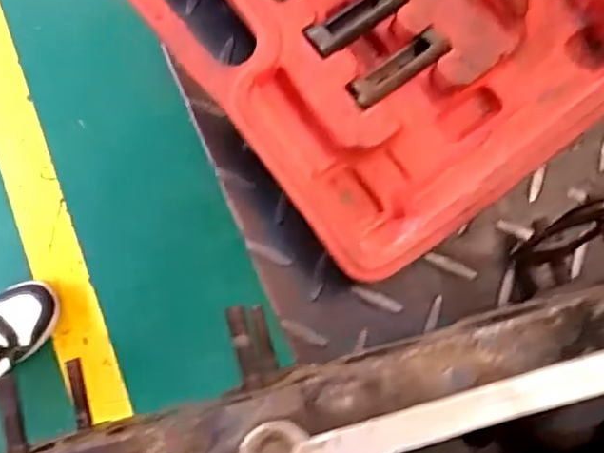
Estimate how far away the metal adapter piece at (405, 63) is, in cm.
29.7
